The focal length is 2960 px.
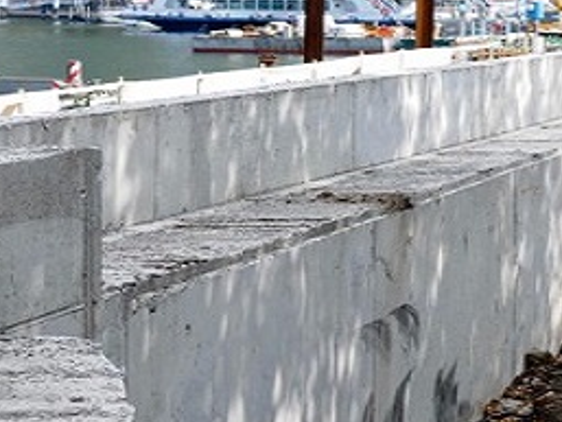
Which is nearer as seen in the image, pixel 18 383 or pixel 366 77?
pixel 18 383

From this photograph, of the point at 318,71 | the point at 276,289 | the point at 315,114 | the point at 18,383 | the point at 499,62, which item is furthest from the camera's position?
the point at 318,71

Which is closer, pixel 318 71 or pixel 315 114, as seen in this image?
pixel 315 114

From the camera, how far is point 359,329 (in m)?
13.1

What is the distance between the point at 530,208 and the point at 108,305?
790cm

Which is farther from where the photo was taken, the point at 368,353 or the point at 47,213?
the point at 368,353

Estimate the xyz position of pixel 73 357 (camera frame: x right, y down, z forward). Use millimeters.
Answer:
(-543, 383, 7776)

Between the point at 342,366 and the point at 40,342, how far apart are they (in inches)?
188

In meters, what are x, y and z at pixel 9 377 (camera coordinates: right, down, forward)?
(-0.68, 0.42, 7.48)

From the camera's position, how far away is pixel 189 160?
1366 cm

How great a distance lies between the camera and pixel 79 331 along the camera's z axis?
8880 millimetres

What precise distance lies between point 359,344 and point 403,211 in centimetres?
96

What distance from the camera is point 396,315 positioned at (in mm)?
13696

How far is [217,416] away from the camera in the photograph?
426 inches

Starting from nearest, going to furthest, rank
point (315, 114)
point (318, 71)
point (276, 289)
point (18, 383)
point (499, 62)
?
point (18, 383) < point (276, 289) < point (315, 114) < point (499, 62) < point (318, 71)

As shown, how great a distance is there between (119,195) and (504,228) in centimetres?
411

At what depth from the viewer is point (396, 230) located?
13.6m

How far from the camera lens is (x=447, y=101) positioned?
1937cm

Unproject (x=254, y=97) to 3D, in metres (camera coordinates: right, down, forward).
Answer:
(-0.13, -0.57, 14.77)

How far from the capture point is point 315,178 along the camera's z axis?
621 inches

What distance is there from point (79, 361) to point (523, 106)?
14.8 metres

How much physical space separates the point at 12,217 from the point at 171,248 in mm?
3101

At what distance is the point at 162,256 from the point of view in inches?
434
